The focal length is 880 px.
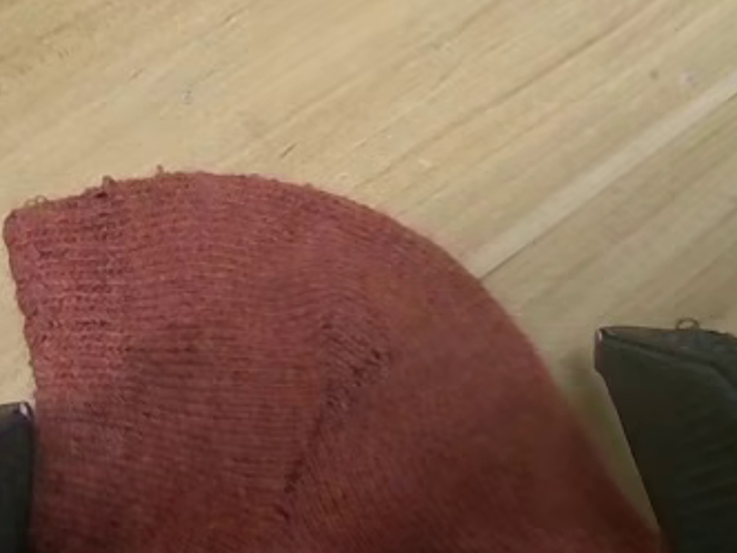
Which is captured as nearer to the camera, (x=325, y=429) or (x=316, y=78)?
(x=325, y=429)

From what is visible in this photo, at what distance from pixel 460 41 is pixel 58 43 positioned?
0.069 m

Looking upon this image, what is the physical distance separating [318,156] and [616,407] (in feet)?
0.196

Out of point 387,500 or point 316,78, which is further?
point 316,78

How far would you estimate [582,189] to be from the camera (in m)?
0.140

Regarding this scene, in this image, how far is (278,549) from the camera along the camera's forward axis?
0.307 feet

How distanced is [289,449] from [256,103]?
0.215ft

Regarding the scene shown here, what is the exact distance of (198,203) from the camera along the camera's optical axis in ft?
0.409

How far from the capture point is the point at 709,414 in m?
0.084

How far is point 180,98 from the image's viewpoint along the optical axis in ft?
0.469

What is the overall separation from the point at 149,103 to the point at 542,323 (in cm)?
7.1

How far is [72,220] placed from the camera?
12.3 centimetres

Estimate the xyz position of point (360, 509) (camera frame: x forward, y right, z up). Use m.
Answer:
(0.097, -0.001, -0.026)

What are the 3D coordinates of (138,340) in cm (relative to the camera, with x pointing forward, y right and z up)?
(10.7, -2.9, -0.8)

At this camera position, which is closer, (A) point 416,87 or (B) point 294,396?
(B) point 294,396

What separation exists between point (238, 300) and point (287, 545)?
33 millimetres

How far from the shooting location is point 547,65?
0.154 meters

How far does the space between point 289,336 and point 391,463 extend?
20 millimetres

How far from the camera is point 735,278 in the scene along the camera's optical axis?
0.134 m

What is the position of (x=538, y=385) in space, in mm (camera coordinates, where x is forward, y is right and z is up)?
(114, 21, -14)

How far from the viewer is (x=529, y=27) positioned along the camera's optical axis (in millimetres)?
159
